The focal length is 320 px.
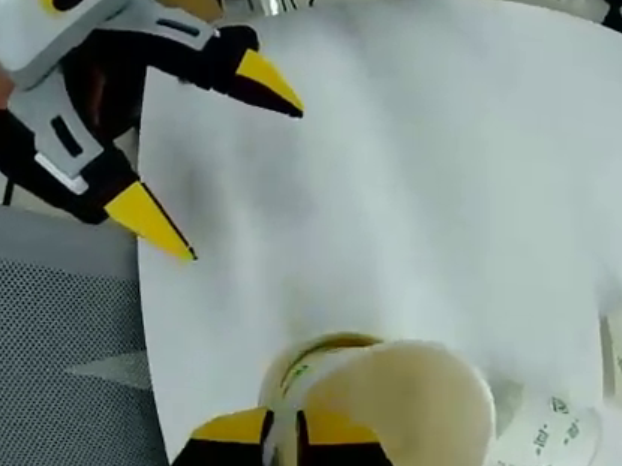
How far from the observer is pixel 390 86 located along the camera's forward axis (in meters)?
0.268

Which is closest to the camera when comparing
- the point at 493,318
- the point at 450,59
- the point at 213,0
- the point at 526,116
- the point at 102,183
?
the point at 102,183

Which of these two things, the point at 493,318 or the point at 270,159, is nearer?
the point at 493,318

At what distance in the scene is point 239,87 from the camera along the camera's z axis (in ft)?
0.524

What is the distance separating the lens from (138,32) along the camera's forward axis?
124 mm

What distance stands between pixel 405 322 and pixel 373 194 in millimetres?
99

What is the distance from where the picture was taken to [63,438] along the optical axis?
154 millimetres

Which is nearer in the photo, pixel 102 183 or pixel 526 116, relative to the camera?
pixel 102 183

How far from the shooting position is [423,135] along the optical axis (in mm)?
248

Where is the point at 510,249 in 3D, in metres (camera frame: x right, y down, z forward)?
(0.158, 0.010, 0.211)

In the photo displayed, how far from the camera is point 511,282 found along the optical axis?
20.3cm

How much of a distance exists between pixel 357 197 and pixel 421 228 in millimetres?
55

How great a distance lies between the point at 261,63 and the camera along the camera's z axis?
15.7 cm

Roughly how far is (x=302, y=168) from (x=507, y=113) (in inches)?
8.32

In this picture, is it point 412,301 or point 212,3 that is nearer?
point 412,301

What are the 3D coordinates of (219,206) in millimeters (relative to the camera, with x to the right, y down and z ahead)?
(-76, -23, 251)

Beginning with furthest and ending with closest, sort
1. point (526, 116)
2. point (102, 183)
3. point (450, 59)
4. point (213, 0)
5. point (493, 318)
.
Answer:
point (213, 0) → point (450, 59) → point (526, 116) → point (493, 318) → point (102, 183)

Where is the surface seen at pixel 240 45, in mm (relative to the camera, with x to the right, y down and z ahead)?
(-38, -108, 153)

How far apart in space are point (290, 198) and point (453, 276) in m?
0.138

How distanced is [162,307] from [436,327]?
0.703 ft

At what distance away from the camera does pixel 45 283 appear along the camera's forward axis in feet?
0.601

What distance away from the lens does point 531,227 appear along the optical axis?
213mm

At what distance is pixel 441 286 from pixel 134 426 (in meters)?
0.305
